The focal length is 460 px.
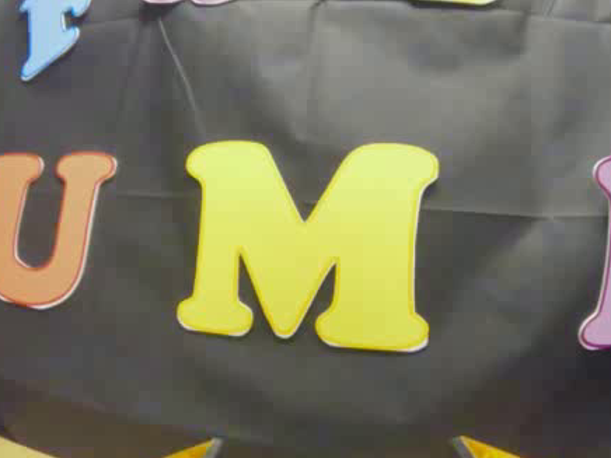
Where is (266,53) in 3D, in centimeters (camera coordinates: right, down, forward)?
(-6.7, -32.1, 67.5)

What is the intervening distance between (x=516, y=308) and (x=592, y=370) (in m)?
0.168

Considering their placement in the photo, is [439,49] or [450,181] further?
[439,49]

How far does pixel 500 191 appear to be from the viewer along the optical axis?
0.579 metres

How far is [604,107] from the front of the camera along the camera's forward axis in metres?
0.585

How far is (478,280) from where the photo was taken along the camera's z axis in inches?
21.94

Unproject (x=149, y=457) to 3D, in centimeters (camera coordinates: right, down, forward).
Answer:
(-26.4, 41.5, 61.1)

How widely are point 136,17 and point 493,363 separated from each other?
897mm

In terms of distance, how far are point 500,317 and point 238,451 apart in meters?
0.436

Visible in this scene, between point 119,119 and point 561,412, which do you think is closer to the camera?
point 561,412

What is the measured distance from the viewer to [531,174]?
57.9 cm

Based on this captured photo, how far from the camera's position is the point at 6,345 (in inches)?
25.07

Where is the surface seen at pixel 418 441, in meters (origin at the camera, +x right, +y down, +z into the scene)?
(0.155, 0.341, 0.553)

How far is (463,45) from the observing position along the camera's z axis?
0.644 m

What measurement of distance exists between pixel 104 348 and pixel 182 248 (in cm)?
21.9

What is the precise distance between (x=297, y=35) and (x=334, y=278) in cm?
45.0

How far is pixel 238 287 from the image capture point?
0.609 meters

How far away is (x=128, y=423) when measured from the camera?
1.987 ft

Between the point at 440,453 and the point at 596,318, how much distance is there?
313 millimetres

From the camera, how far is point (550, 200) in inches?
22.15

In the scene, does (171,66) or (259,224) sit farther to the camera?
(171,66)
